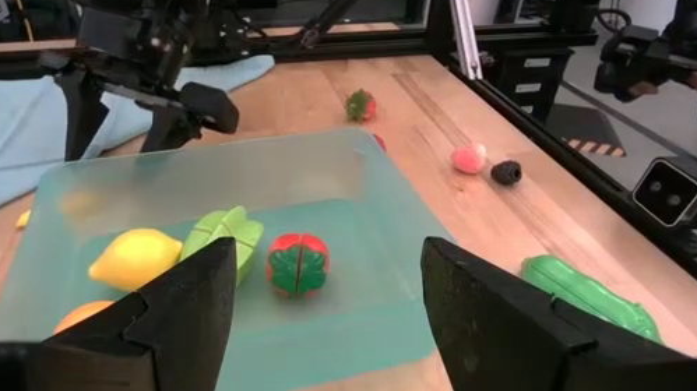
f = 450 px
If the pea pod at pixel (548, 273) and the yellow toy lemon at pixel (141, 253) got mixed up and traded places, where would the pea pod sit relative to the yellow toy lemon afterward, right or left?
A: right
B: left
B: left
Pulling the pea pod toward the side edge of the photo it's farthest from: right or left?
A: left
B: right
A: left
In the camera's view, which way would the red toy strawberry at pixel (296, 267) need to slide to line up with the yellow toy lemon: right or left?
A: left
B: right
A: left
